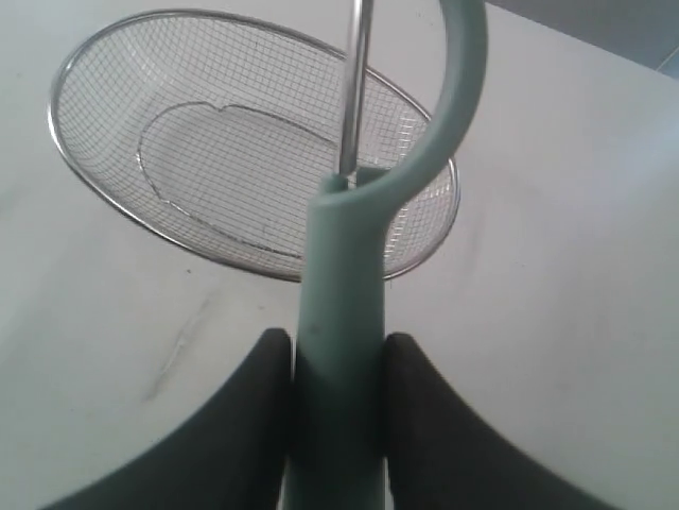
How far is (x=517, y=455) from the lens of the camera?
68 millimetres

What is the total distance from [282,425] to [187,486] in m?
0.037

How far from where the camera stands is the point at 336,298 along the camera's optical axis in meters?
0.105

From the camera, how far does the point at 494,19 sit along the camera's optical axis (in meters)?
0.594

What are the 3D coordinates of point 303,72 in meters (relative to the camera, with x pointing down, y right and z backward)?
(-0.136, -0.029, -0.451)

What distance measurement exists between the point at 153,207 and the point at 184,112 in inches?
3.99

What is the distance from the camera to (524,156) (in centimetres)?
50.3

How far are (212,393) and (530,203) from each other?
12.52 inches

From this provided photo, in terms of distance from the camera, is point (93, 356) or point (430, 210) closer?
point (93, 356)

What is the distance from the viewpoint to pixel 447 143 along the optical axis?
4.33 inches

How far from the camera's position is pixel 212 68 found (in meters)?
0.462

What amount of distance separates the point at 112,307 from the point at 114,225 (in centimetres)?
6.7

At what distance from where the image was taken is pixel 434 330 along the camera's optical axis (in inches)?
16.00

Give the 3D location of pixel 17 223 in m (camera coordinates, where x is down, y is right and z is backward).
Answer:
(-0.006, -0.241, -0.397)

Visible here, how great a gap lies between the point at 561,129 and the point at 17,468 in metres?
0.530

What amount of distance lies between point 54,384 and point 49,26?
336mm

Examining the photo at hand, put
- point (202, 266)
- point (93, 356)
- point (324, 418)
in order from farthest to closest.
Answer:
point (202, 266) → point (93, 356) → point (324, 418)

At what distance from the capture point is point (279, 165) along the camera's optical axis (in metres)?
0.455

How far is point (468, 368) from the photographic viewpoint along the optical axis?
39.7 centimetres

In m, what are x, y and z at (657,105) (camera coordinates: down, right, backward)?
(-0.135, 0.343, -0.566)

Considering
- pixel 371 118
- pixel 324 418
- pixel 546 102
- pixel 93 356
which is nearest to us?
pixel 324 418

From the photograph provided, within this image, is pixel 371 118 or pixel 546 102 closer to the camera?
pixel 371 118

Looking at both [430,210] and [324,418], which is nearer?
[324,418]
